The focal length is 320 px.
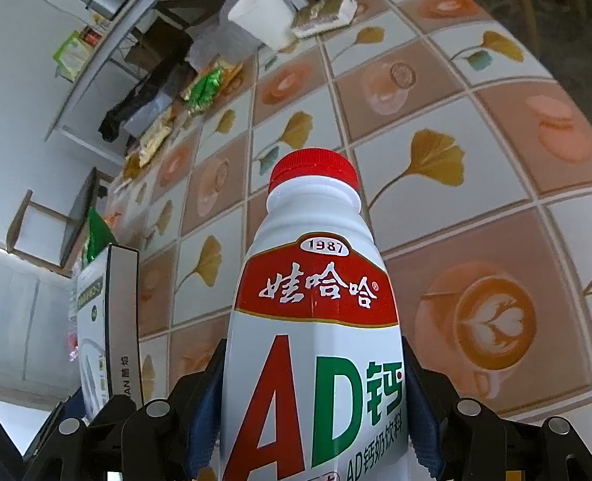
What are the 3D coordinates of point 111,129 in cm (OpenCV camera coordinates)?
(-84.8, -52.4, 124.0)

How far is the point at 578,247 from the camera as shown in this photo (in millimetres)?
108

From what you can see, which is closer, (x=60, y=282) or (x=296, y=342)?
(x=296, y=342)

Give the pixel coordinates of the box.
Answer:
(108, 327)

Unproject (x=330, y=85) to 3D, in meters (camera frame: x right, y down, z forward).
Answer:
(0.030, -0.145, 0.274)

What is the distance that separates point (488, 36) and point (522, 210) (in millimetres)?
175

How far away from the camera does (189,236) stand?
31.1 centimetres

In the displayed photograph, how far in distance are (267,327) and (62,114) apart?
1.40 meters

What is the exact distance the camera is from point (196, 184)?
0.35 m

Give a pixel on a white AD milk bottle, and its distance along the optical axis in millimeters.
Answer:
(314, 367), 78 millimeters

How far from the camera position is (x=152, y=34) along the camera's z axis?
4.797 feet

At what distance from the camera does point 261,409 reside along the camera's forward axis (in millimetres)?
76

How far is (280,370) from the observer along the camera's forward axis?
80 millimetres

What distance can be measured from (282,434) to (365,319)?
0.04 metres

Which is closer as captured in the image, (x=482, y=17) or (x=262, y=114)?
(x=482, y=17)

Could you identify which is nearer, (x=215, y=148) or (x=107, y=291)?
(x=107, y=291)

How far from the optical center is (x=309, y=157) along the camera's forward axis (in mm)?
129

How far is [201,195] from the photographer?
13.03 inches

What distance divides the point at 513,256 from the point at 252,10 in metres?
0.38
